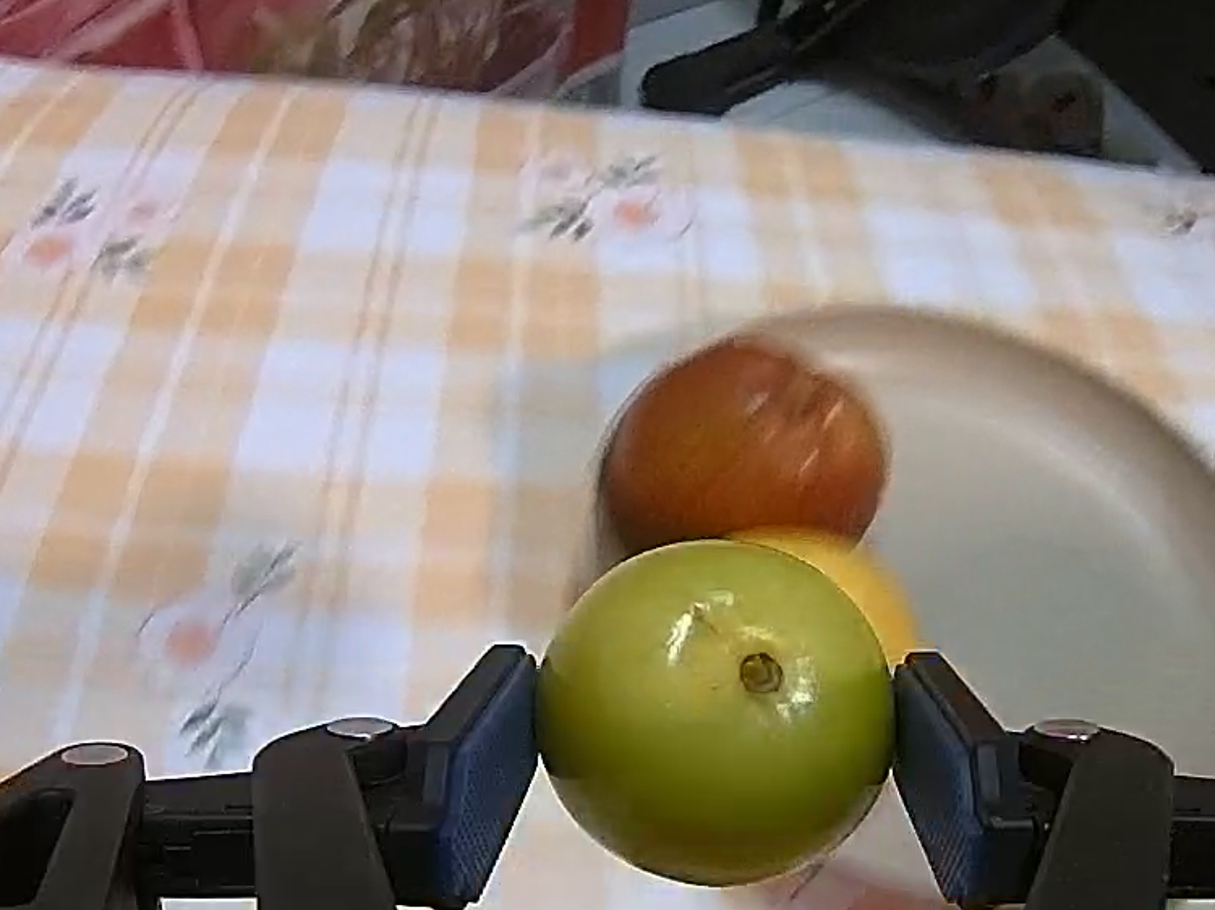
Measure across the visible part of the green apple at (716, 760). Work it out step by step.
True size ~ 4.2 cm
Edges: (716, 541), (716, 888)
Size in the image = 888 - 541 = 347 px
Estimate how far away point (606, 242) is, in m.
0.430
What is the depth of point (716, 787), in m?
0.131
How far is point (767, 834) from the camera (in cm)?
13.3
